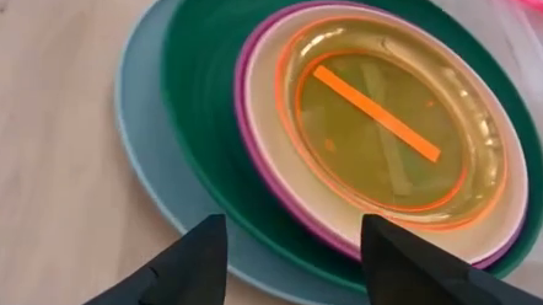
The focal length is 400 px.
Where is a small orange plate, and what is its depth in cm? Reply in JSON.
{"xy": [394, 118], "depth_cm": 25.8}
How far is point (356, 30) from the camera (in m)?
0.271
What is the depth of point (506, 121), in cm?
26.5
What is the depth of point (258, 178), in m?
0.203
